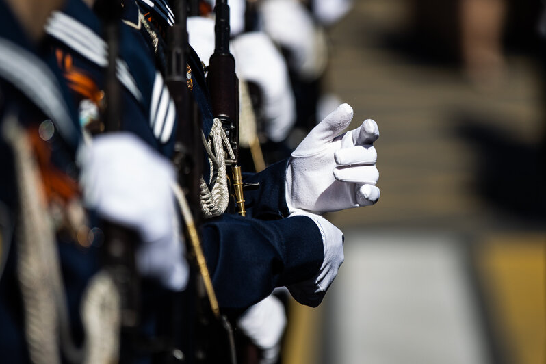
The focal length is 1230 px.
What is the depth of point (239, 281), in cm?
159.7
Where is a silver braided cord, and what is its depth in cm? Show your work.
Pixel: (217, 172)
Edge pixels: (213, 216), (219, 119)
Size in the image = √((219 - 213)² + (216 - 119)²) = 97 px
Physical size ≈ 13.4 cm
Depth = focal length × physical size / size in the image = 1230 × 13.4 / 97 = 169.9 cm
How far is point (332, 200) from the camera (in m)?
1.777
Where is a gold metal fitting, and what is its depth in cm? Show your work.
Pixel: (239, 189)
Edge pixels: (235, 165), (241, 215)
Size in the image = √((241 - 235)² + (215 - 165)²) = 50 px
Physical size ≈ 7.3 cm
Depth = focal length × physical size / size in the image = 1230 × 7.3 / 50 = 179.6 cm
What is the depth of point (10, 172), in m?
1.359
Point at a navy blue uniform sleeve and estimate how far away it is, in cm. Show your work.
Pixel: (258, 255)
Edge pixels: (208, 265), (321, 245)
Size in the image = √((321 - 208)² + (265 - 245)²) = 115 px
Physical size ≈ 15.1 cm
Depth = focal length × physical size / size in the image = 1230 × 15.1 / 115 = 161.5 cm
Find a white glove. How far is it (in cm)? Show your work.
Pixel: (137, 201)
Edge pixels: (101, 135), (183, 287)
Size in the image = √((183 - 101)² + (287 - 135)²) = 173 px
Physical size ≈ 18.9 cm
Depth = focal length × physical size / size in the image = 1230 × 18.9 / 173 = 134.4 cm
